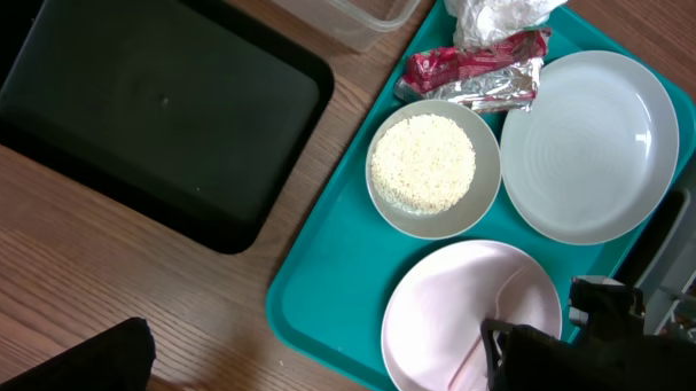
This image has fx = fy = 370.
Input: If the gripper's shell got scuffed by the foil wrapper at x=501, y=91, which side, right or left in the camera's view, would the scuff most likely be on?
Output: right
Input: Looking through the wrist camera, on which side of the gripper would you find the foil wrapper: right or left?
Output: right
